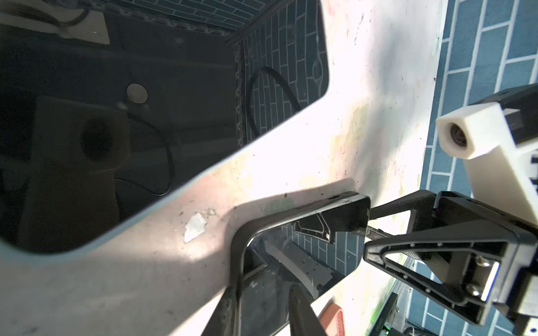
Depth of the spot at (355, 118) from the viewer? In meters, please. 0.184 meters
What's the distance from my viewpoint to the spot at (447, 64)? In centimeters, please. 46.7 centimeters
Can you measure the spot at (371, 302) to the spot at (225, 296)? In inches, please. 13.3 inches
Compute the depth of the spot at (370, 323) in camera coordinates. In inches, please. 12.8 inches
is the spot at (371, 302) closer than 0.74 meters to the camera Yes
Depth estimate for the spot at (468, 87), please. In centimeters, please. 45.0 centimeters
